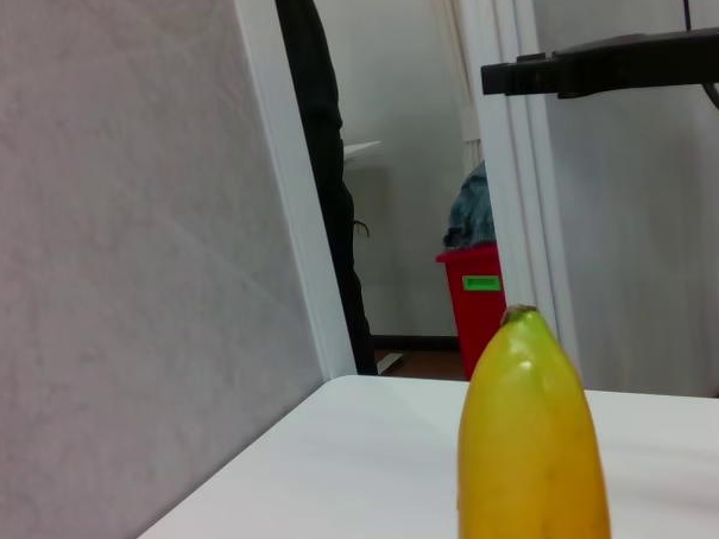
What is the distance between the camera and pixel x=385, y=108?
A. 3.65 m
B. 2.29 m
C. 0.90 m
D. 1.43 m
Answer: B
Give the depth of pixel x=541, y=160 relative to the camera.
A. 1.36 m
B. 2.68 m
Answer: A
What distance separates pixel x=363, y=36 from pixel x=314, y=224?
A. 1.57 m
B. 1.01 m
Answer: A
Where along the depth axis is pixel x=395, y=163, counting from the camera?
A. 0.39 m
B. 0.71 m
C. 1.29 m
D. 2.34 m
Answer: D
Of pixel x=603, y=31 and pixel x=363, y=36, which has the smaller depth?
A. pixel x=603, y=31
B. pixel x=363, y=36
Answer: A
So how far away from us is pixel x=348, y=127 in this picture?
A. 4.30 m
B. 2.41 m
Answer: B
